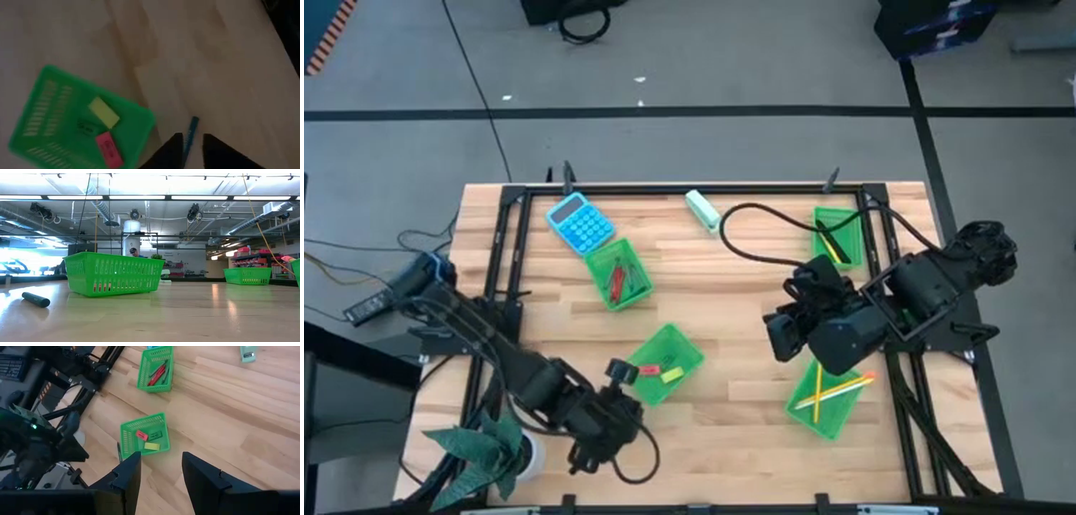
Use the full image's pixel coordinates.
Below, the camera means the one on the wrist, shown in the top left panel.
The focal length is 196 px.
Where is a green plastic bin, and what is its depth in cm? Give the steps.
Pixel: (45, 112)
Edges: (24, 107), (138, 158)
Size in pixels = sqrt((138 - 24)**2 + (158 - 107)**2) = 125 px
Physical size ~ 15.3 cm
Depth = focal length * physical size / size in pixels = 196 * 15.3 / 125 = 24.0 cm
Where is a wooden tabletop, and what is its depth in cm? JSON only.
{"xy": [238, 79], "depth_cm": 26.6}
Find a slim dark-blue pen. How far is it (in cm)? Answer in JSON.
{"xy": [190, 134], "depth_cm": 26.7}
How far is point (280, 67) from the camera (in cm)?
26.1
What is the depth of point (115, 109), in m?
0.281
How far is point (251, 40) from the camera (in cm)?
26.7
